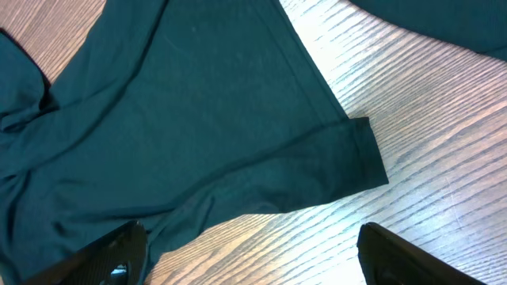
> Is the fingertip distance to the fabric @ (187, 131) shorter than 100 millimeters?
nope
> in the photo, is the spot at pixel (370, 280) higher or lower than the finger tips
lower
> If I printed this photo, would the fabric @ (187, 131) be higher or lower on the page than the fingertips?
higher
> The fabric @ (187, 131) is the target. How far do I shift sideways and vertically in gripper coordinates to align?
75 millimeters left / 42 millimeters down
